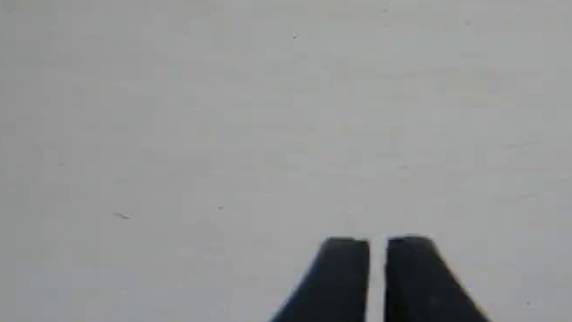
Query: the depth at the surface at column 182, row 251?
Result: 43 cm
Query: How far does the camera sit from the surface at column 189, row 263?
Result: 43 cm
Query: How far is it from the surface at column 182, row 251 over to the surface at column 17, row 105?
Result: 17 cm
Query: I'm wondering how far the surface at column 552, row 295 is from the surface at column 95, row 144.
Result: 28 cm
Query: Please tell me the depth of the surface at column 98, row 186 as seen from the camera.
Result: 47 cm
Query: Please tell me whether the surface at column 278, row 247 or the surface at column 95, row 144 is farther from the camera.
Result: the surface at column 95, row 144
